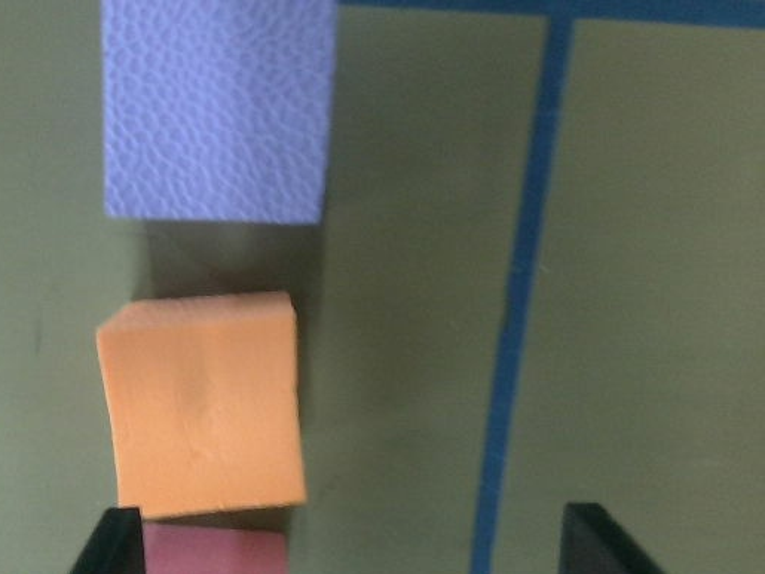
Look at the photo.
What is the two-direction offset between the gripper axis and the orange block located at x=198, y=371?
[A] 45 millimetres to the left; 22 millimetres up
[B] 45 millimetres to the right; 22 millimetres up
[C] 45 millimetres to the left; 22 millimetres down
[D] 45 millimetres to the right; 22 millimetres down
[A]
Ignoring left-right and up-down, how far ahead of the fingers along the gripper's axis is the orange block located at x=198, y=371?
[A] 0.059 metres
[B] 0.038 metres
[A]
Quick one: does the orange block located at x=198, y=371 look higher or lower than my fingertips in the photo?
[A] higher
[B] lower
[A]
